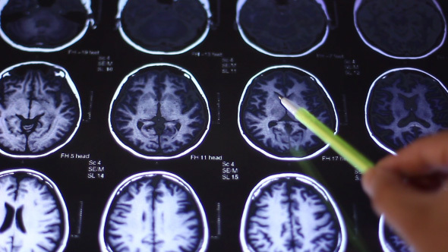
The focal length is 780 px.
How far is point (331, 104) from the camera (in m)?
0.64
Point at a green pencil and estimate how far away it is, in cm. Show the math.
Pixel: (328, 136)
Edges: (279, 96), (369, 168)
Size in the image = √((369 - 279)² + (168 - 96)²) = 115 px
Physical size ≈ 6.5 cm
Depth = focal length · physical size / size in the image = 780 · 6.5 / 115 = 44.1 cm
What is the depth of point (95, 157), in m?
0.60
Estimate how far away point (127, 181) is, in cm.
59.4
